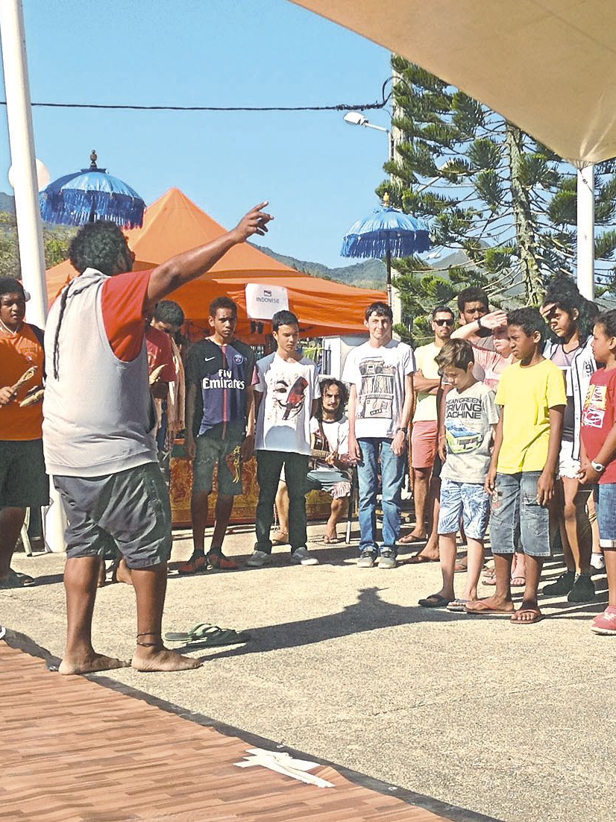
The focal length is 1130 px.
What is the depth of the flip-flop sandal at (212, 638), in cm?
545.7
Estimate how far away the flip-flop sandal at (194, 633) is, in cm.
550.0
